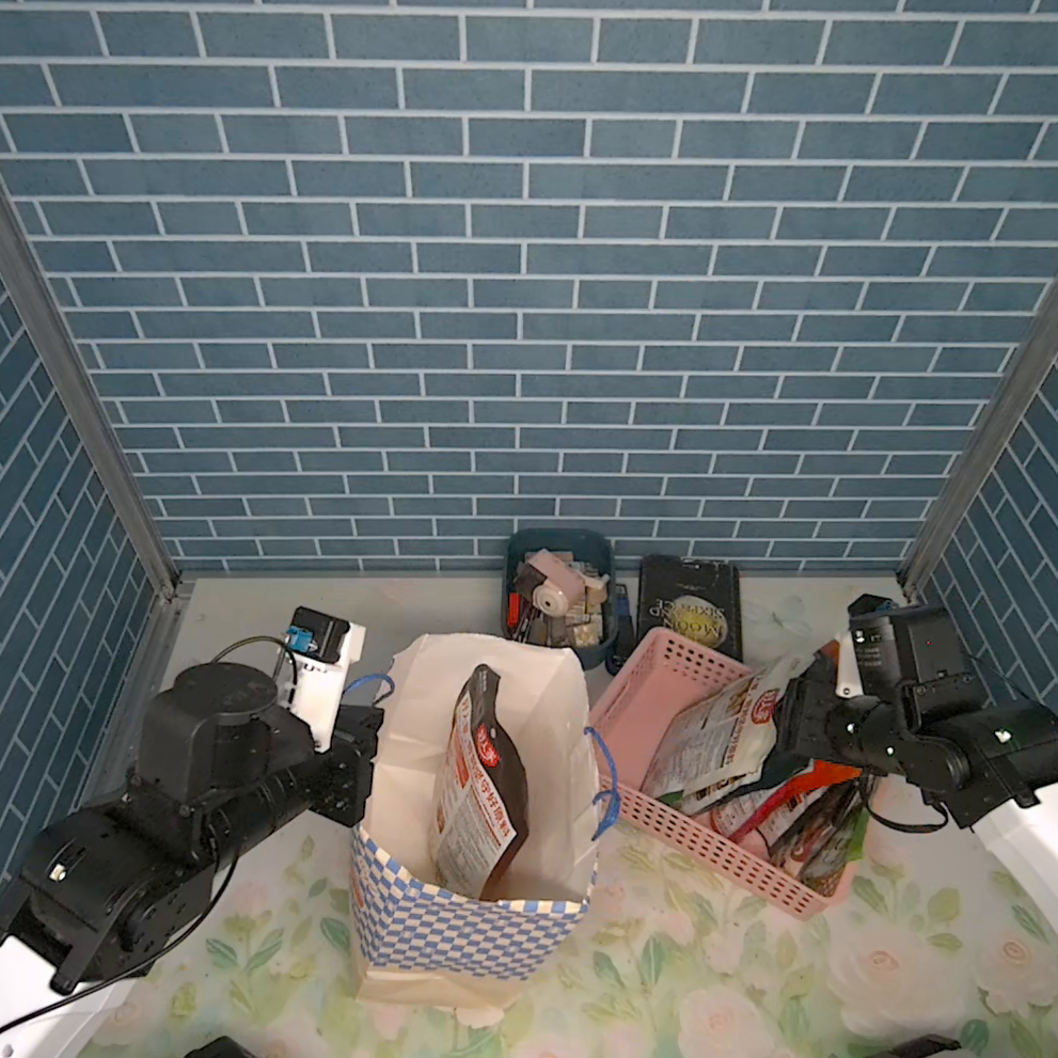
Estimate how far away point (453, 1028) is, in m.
0.817
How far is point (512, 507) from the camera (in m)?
1.185
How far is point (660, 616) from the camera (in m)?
1.166
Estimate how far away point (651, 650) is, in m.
1.066
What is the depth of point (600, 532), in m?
1.222
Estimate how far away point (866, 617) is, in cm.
57.5
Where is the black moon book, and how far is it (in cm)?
(660, 581), 122.2 cm
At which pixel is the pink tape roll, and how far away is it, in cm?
(562, 590), 111.7 cm
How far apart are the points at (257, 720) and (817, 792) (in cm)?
61.5
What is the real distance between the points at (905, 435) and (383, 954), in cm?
94.9
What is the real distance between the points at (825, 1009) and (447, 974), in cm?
41.2
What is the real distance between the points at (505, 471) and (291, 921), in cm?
65.6
